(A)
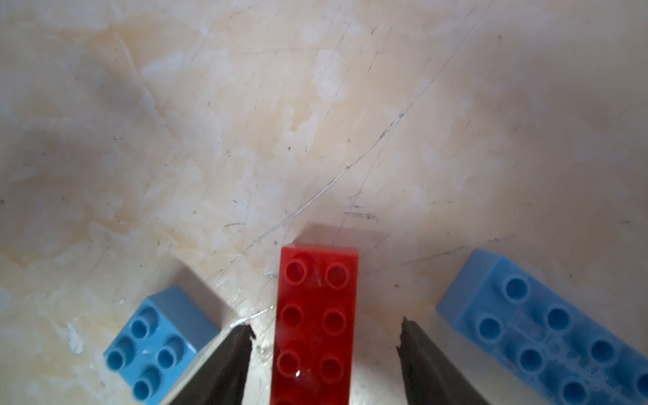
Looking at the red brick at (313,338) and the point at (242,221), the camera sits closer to the red brick at (313,338).
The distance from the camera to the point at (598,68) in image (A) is 11.2 cm.
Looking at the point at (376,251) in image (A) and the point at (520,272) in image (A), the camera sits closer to the point at (520,272) in image (A).
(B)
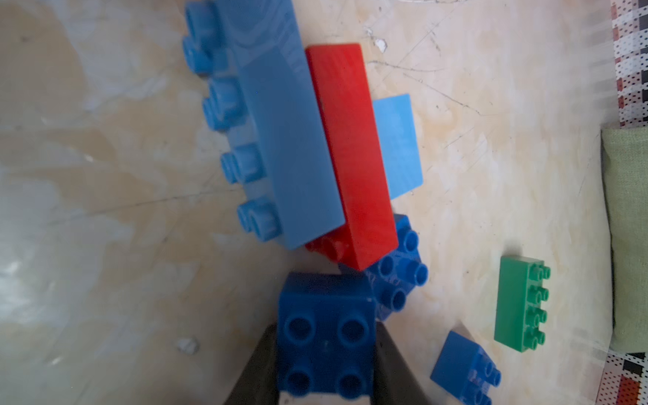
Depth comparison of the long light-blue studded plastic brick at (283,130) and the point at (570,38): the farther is the point at (570,38).
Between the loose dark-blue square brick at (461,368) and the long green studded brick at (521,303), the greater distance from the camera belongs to the long green studded brick.
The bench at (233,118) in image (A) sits 12.8 cm from the camera.
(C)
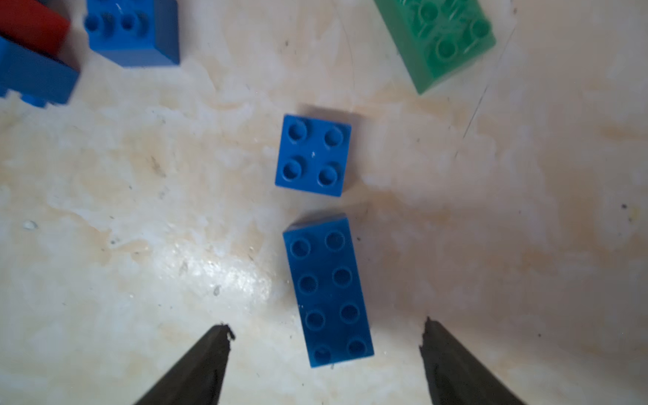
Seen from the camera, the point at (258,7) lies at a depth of 13.5 cm.
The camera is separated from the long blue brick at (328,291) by 12.0 cm.
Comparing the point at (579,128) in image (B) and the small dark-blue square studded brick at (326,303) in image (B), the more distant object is the point at (579,128) in image (B).
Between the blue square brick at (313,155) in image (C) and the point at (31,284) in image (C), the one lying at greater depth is the point at (31,284) in image (C).
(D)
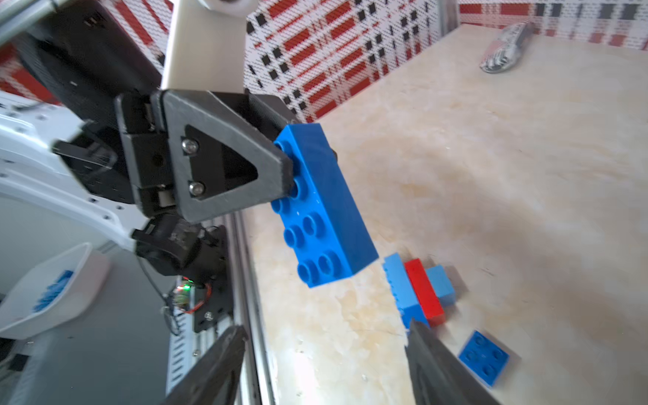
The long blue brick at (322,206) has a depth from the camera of 9.8 cm.
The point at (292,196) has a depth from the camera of 10.5 cm.
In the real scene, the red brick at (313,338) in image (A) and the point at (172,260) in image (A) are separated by 8.2 cm, point to point.
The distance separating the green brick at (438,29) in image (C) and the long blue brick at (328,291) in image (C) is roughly 12.4 cm.
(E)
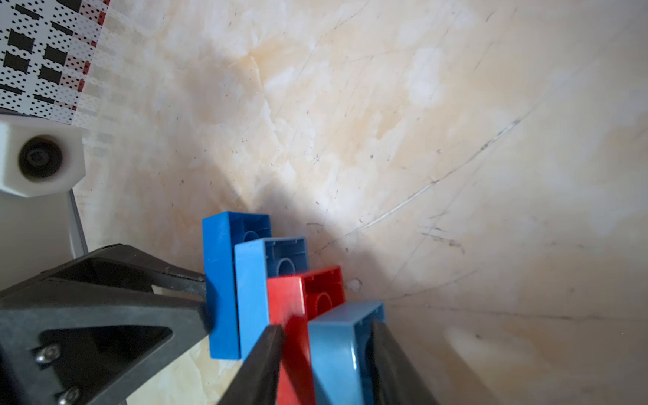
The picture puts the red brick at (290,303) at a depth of 9.6 cm.
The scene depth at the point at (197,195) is 19.5 cm.
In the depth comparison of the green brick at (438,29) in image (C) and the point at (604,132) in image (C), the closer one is the green brick at (438,29) in image (C).
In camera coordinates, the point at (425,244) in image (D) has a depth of 34.4 cm.
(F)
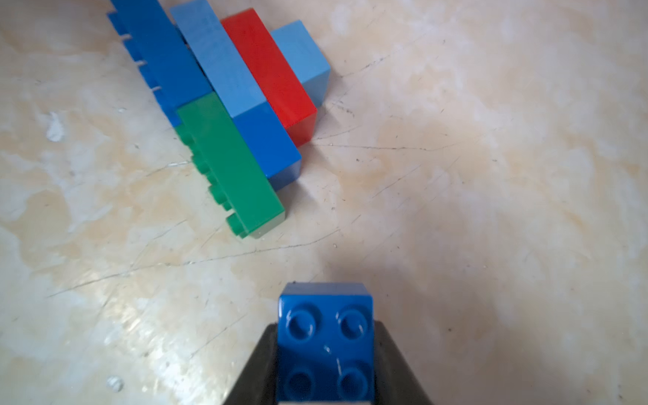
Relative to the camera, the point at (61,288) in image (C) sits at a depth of 14.5 cm.
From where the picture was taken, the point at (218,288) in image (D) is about 42.0 cm away.
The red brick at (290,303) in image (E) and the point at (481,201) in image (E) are 8.1 cm apart.
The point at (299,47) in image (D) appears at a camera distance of 60.1 cm.
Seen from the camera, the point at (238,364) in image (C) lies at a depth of 14.4 cm.
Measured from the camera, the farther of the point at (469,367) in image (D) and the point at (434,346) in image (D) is the point at (469,367) in image (D).
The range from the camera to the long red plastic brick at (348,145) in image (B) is 7.7 cm.
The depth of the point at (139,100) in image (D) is 12.8 cm.
